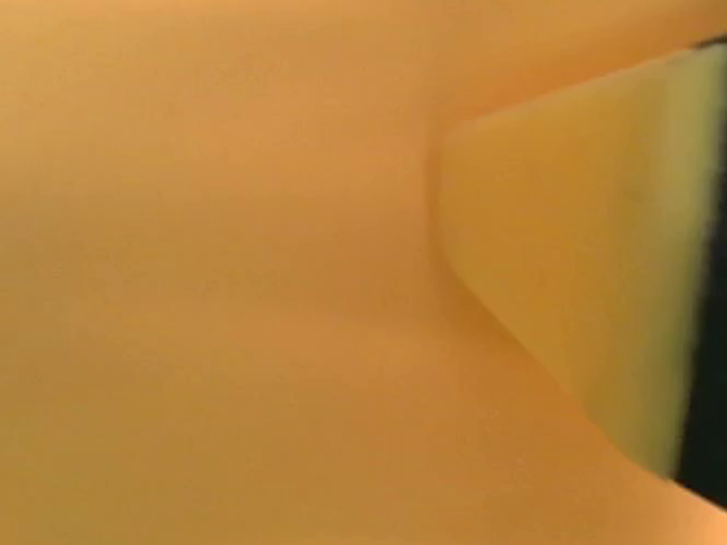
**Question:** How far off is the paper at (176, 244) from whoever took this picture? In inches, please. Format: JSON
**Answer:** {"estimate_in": 4.4}

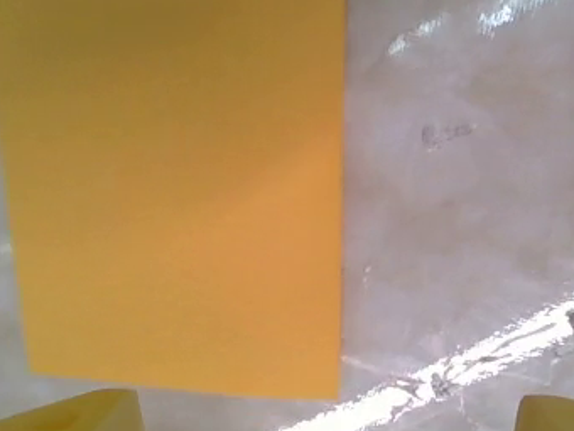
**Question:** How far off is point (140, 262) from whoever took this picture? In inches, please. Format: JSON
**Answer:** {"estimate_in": 8.0}

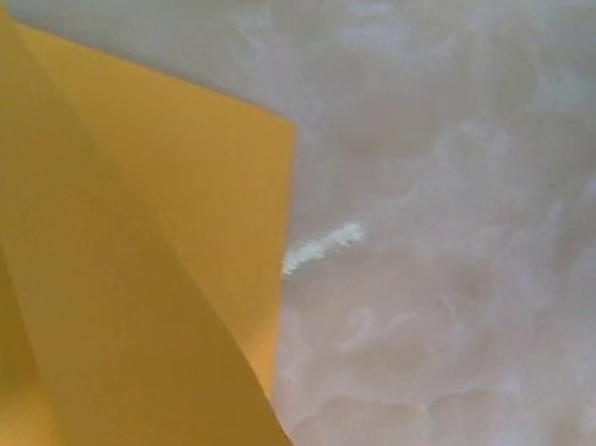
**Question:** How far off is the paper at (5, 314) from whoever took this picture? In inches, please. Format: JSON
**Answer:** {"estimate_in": 5.4}

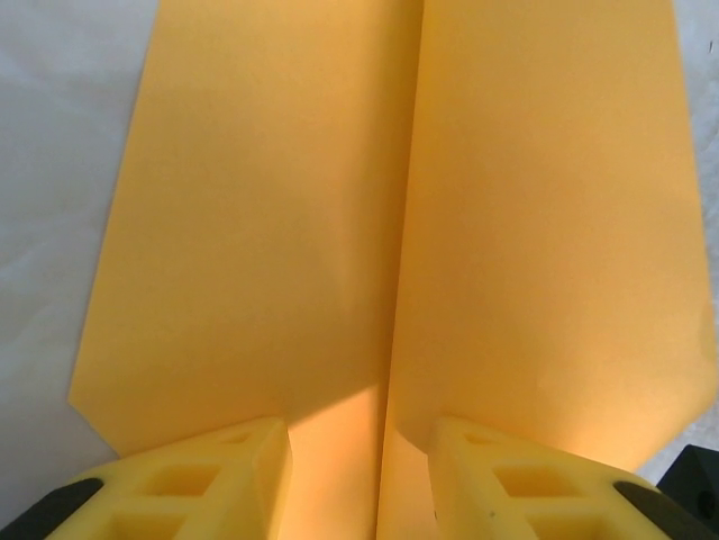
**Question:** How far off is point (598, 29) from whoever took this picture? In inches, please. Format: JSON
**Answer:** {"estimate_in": 4.1}

